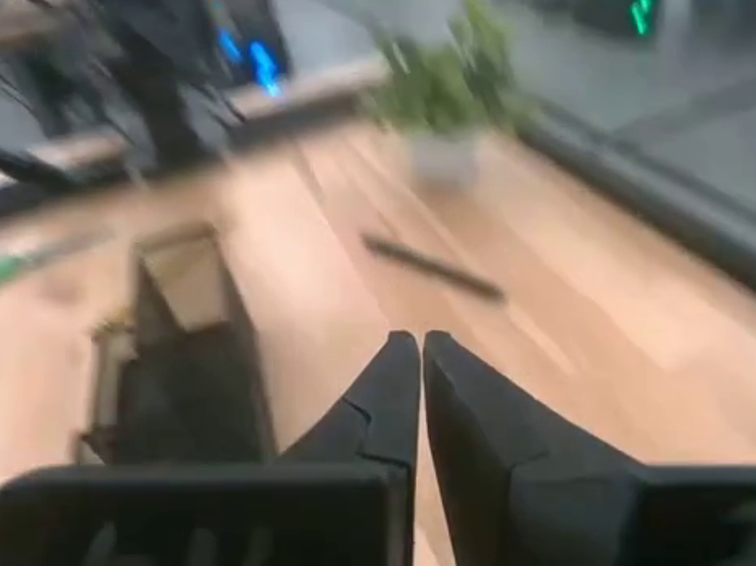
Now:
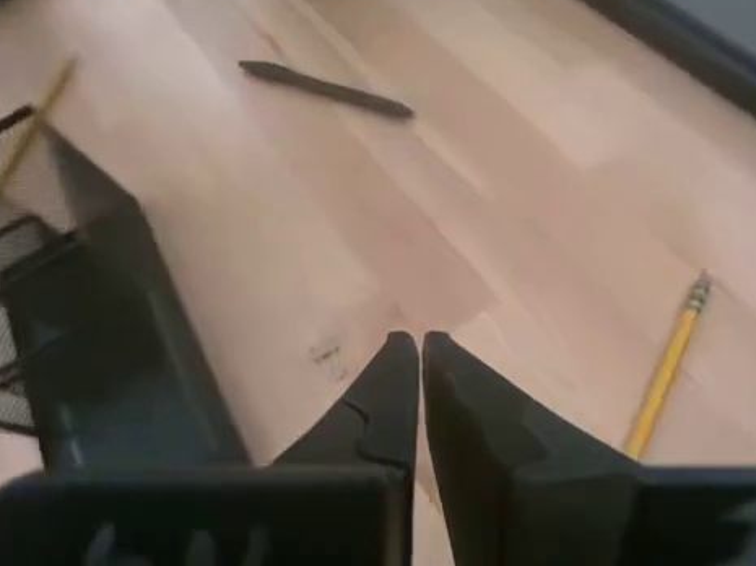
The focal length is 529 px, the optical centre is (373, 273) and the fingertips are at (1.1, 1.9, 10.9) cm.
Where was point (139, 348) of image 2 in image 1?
[219, 434]
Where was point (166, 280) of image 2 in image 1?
[261, 389]
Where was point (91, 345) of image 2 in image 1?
[186, 426]
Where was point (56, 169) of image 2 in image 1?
[211, 281]
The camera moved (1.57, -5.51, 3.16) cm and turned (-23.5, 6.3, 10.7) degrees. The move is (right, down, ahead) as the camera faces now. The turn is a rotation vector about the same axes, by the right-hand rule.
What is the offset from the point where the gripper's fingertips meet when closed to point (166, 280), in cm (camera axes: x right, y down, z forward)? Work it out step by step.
Match in image 1: (261, 389)
Lens distortion: small
Without the rotation = (261, 389) rotated by (23.5, -6.3, -10.7) degrees = (204, 195)
Parallax in y = 195 - 280 = -85 px
Pixels from centre = 195 - 273 = -78 px
Depth = (focal length · move down - pixels from centre · move ahead) / parallax = (529 · (-5.51) - (-78) · 3.16) / (-85) = (-2914.79 - (-246.48)) / (-85) = -2668.31 / (-85) = 31.4 cm
Right of the camera = (x - centre x) · depth / focal length = (166 - 373) · 31.4 / 529 = -12.3 cm
Down from the camera = (y - centre y) · depth / focal length = (280 - 273) · 31.4 / 529 = 0.4 cm
From the fingertips = (right, down, depth) - fingertips = (-12.3, 0.4, 31.4) - (1.1, 1.9, 10.9) = (-13.4, -1.5, 20.5) cm
If I closed now, would that point be between the fingertips? no
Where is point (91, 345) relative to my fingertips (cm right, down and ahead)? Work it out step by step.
Match in image 1: (186, 426)
Lens distortion: small
Without the rotation = (186, 426) rotated by (23.5, -6.3, -10.7) degrees = (140, 245)
Parallax in y = 245 - 345 = -100 px
Pixels from centre = 245 - 273 = -28 px
Depth = (focal length · move down - pixels from centre · move ahead) / parallax = (529 · (-5.51) - (-28) · 3.16) / (-100) = (-2914.79 - (-88.48)) / (-100) = -2826.31 / (-100) = 28.3 cm
Right of the camera ≈ -15.3 cm
Down from the camera ≈ 3.9 cm
From the fingertips = (right, down, depth) - fingertips = (-15.3, 3.9, 28.3) - (1.1, 1.9, 10.9) = (-16.4, 2.0, 17.4) cm
If I closed now, would that point be between the fingertips? no
